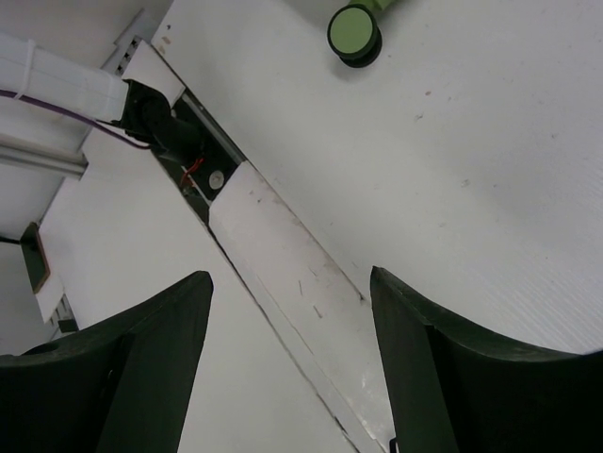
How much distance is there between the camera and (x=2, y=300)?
90.5 cm

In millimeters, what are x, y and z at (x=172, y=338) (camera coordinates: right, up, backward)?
(-37, -31, -105)

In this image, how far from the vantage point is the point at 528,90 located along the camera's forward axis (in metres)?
0.347

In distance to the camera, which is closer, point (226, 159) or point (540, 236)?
point (540, 236)

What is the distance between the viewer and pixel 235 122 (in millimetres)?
557

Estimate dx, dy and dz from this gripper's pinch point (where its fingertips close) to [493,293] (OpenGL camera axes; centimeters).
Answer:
(18.3, -4.0, -19.7)

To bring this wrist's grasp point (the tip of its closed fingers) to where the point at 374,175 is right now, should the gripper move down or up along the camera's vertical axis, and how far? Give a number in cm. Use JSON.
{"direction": "up", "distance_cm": 8.1}

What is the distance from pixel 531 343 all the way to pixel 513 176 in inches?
5.98

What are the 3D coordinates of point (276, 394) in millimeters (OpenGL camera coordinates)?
(-34, -209, -472)

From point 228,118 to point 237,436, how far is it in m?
0.453

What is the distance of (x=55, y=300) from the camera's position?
2.654ft

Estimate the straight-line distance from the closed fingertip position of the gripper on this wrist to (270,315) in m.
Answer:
0.353

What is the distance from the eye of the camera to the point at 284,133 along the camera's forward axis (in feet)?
1.651

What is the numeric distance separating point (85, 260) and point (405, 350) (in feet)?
2.649

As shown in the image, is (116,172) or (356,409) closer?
(356,409)

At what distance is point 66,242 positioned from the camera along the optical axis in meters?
0.805

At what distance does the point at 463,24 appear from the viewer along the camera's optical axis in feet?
1.266

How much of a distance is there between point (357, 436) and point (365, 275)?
17.7 cm

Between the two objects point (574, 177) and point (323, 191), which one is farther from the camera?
point (323, 191)

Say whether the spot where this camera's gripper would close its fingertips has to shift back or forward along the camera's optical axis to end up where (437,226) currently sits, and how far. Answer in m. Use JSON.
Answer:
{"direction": "forward", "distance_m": 0.232}

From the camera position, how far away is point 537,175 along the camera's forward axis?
0.336m

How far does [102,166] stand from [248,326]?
0.489m

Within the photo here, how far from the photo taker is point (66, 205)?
2.692 feet

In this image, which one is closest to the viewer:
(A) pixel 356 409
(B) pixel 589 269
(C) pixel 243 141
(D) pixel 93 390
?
(D) pixel 93 390

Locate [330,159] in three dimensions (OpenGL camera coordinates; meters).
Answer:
(0.033, 0.085, -0.459)

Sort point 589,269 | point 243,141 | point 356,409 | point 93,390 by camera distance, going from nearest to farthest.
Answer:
point 93,390 < point 589,269 < point 356,409 < point 243,141

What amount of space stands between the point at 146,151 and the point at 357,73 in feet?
1.374
